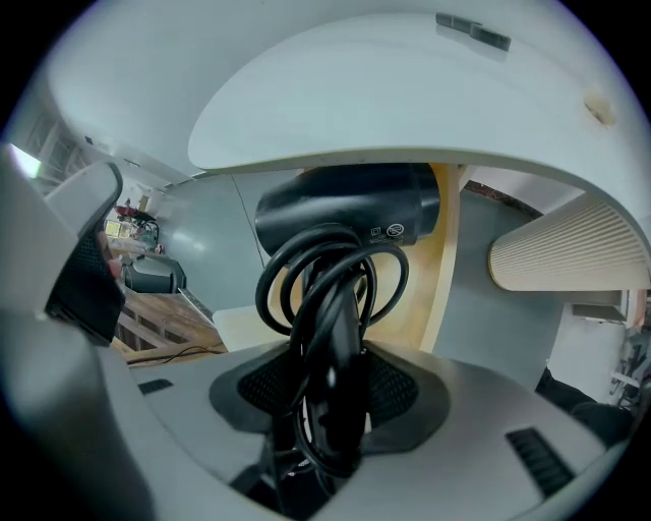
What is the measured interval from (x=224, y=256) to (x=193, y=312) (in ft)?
1.848

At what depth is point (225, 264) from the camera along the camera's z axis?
123.4 cm

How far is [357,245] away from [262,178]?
1462 mm

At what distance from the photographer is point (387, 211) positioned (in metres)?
0.098

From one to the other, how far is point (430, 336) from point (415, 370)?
0.103 meters

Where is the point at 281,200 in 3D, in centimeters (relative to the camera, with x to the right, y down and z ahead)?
(-3.3, -4.4, 10.4)

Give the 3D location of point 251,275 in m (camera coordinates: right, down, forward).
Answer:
(-0.574, 0.098, 1.107)

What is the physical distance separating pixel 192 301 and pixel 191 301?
1.0cm

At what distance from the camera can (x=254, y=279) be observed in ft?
3.582

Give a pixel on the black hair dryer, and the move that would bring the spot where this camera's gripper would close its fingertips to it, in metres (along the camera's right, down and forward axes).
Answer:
(346, 220), offset (0.020, -0.082, -0.005)

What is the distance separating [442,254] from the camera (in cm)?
14.3

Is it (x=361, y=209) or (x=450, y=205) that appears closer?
(x=361, y=209)

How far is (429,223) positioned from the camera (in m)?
0.101

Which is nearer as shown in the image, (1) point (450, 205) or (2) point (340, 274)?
(2) point (340, 274)

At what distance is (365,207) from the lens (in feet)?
0.322

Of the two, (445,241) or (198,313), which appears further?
(198,313)

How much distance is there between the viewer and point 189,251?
149.8 cm

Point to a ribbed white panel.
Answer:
(570, 254)

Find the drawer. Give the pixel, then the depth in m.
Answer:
[446,254], 0.141 m

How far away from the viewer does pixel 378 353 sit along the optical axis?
0.267 feet
